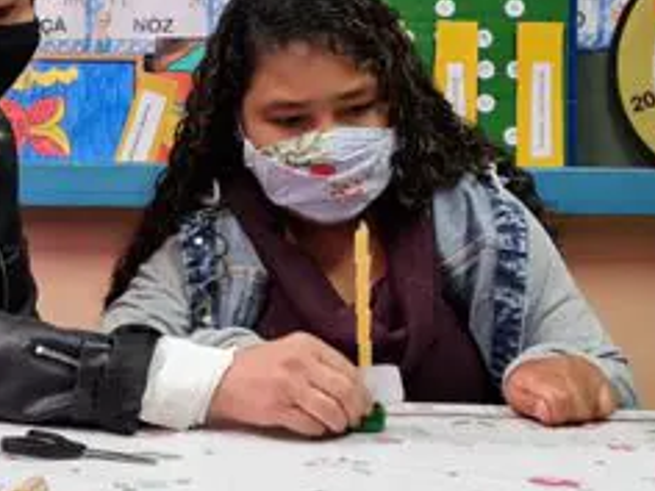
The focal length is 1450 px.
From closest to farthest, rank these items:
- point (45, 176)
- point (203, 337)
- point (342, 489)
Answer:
point (342, 489) < point (203, 337) < point (45, 176)

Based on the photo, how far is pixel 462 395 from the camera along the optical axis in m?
1.69

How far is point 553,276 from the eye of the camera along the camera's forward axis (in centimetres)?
172

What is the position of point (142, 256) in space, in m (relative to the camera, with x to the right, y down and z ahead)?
(-0.22, 0.01, 1.72)

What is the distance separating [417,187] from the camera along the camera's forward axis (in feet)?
5.59

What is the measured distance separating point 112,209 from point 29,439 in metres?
1.34

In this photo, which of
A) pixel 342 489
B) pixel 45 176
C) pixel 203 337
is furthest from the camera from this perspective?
pixel 45 176

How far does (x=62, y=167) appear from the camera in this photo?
2365 millimetres

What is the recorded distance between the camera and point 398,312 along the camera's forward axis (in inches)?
66.2

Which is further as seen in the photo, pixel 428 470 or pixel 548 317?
pixel 548 317

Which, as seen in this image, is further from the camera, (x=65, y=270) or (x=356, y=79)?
(x=65, y=270)

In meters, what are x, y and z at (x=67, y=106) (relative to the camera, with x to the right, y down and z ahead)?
(-0.44, -0.23, 2.42)

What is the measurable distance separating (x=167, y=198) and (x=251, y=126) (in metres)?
0.16

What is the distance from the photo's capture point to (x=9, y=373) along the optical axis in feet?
3.98

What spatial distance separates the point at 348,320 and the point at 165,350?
0.45 m

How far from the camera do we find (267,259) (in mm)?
1684

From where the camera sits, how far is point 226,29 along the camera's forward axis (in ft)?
5.72

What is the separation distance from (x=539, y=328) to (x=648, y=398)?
33.7 inches

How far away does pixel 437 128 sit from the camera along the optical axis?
1.77 m

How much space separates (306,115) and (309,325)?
24 cm

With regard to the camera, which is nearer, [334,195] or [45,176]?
[334,195]

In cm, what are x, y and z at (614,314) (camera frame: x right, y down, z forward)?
(46, 11, 247)

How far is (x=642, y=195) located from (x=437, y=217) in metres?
0.76
